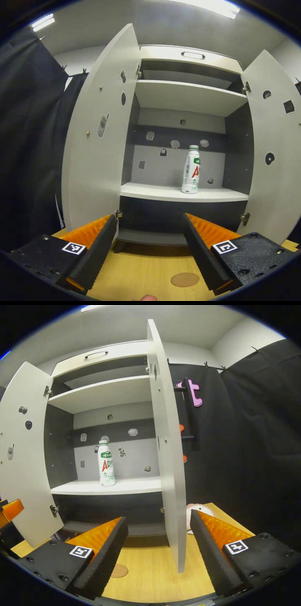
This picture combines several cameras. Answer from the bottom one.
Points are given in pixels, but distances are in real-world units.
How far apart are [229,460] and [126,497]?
0.801 m

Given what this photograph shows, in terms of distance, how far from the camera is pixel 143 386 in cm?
48.7

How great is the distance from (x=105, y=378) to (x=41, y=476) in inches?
24.58

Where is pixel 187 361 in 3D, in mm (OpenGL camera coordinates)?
(355, 1067, -973)

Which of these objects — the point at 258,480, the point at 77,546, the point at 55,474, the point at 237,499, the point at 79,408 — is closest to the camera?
the point at 77,546

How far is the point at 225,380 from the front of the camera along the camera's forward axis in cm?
90.4

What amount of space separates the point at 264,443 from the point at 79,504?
4.235 ft

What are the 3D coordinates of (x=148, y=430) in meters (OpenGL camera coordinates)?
(-0.011, 0.156, -0.727)

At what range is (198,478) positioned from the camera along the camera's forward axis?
0.914m

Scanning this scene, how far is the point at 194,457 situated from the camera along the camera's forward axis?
90.5 cm

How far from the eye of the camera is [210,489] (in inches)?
36.18

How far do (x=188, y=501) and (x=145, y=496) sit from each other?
15.91 inches

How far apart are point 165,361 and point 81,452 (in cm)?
72.9

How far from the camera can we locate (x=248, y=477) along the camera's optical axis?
0.826m

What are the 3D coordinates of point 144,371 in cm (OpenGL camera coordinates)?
(-3.5, 49.0, -56.2)

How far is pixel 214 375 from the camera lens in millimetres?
911

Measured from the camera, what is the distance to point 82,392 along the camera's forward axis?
1.474ft

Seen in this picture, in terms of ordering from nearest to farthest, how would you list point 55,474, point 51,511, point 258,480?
point 51,511 < point 55,474 < point 258,480

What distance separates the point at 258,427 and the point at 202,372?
72.0 cm

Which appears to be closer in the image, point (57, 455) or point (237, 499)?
point (57, 455)

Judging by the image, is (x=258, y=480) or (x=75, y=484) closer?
(x=75, y=484)

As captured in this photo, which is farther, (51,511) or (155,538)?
(155,538)

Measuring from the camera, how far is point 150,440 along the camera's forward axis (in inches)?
28.74
